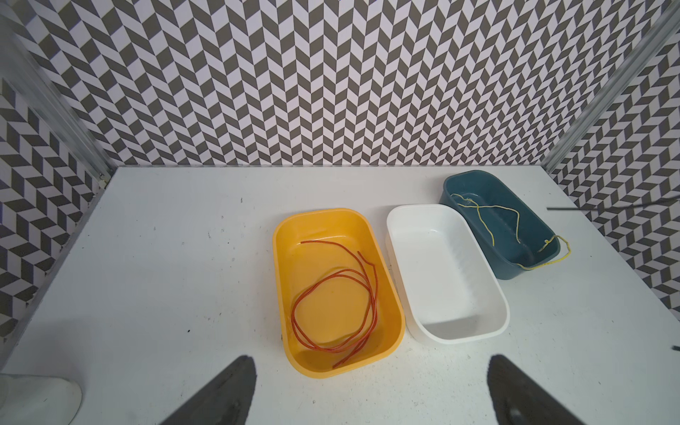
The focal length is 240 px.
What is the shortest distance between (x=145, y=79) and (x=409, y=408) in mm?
690

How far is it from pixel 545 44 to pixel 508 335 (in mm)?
588

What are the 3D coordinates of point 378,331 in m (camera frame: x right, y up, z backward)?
(0.022, -0.151, -0.387)

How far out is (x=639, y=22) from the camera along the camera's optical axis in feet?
1.699

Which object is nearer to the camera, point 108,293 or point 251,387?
point 251,387

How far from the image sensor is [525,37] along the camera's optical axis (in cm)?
50.6

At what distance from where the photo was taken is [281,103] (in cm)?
51.2

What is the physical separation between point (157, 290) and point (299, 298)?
218 millimetres

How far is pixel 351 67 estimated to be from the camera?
0.487 metres

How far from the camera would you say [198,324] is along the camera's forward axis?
0.350 metres

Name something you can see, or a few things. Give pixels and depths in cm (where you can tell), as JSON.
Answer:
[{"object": "red cable", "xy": [294, 318]}, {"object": "white tray", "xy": [441, 276], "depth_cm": 48.4}, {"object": "yellow tray", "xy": [323, 226], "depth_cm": 47.1}]

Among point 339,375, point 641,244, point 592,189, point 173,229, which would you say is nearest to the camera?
point 339,375

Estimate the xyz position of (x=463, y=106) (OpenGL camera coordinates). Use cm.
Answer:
(24.8, 29.7, -59.8)

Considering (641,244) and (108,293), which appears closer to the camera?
(108,293)

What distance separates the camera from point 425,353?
390 millimetres

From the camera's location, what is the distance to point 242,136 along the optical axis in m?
0.549

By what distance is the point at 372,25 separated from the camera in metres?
0.443

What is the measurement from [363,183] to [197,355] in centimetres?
44.8
